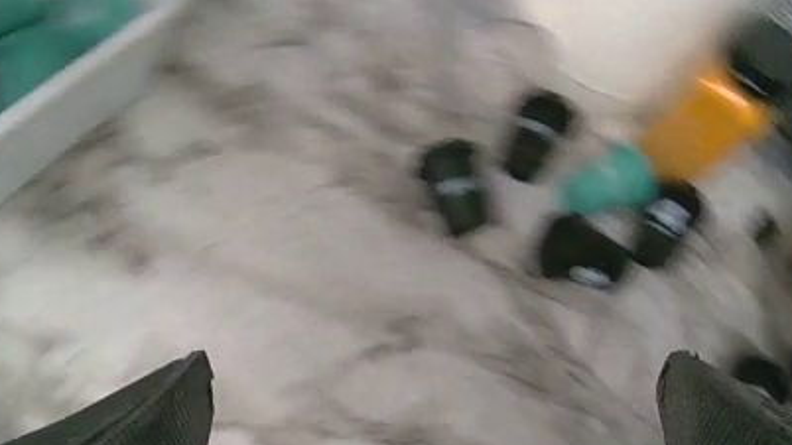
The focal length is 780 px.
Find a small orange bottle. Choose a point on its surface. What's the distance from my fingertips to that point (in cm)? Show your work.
Where the fingertips would meet: at (417, 380), depth: about 14.9 cm
Small orange bottle: at (726, 113), depth: about 37.9 cm
Forward = object depth - fingertip depth = 37.9 - 14.9 = 23.0 cm
Right of the fingertips: about 14.2 cm
Down from the fingertips: about -10.3 cm
Total distance = sqrt(forward^2 + right^2 + down^2) = sqrt(23.0^2 + 14.2^2 + (-10.3)^2) = 28.9 cm
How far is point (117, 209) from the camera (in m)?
0.332
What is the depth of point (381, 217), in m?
0.376
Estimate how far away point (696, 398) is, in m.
0.128
